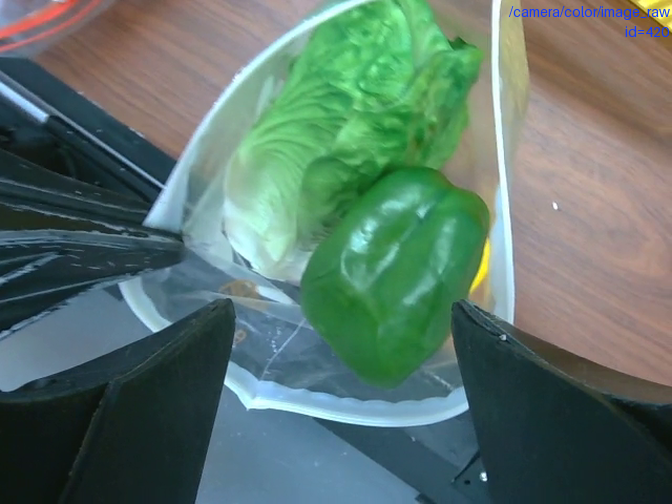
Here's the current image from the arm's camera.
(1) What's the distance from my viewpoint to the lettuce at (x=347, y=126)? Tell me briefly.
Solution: It's 191 millimetres away.
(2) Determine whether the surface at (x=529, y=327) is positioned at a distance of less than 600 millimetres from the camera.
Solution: yes
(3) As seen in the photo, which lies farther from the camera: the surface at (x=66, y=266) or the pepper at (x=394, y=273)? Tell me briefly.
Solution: The more distant is the pepper at (x=394, y=273).
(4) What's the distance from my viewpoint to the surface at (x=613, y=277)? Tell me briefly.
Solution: 357 millimetres.
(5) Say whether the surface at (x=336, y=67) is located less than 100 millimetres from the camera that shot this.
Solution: no
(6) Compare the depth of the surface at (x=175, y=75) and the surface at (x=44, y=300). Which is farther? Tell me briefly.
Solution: Probably the surface at (x=175, y=75).
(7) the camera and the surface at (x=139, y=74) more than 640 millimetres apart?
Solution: no
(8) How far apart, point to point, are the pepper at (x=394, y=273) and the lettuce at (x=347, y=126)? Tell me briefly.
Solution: 74 millimetres or so.
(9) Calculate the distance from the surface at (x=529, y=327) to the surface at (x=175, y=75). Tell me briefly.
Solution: Roughly 397 millimetres.
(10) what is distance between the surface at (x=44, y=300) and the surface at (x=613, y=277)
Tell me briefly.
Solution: Straight line: 401 millimetres.
